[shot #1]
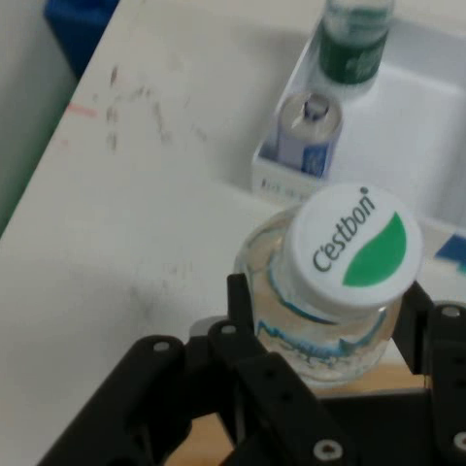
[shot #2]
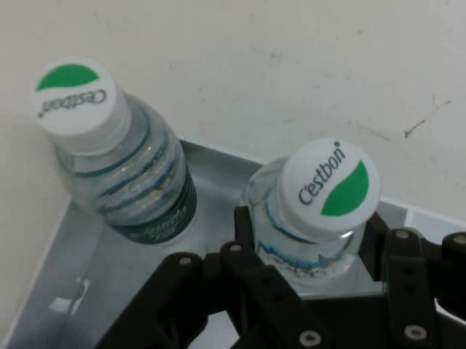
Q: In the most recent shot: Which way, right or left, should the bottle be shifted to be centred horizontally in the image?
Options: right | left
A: right
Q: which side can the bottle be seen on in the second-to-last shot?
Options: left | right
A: right
